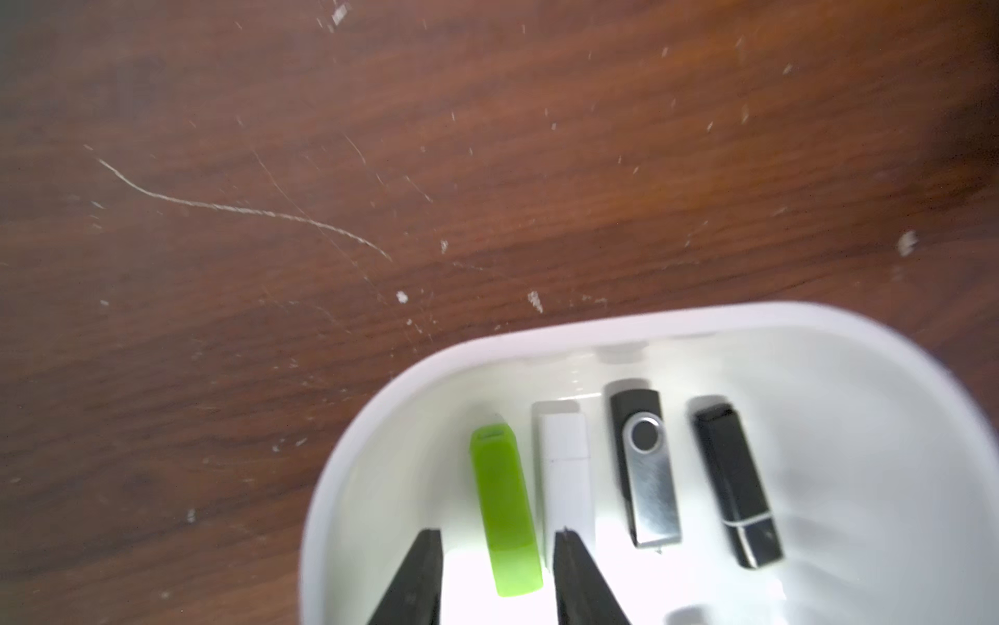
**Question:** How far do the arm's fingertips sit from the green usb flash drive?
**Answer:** That's about 3.2 centimeters.

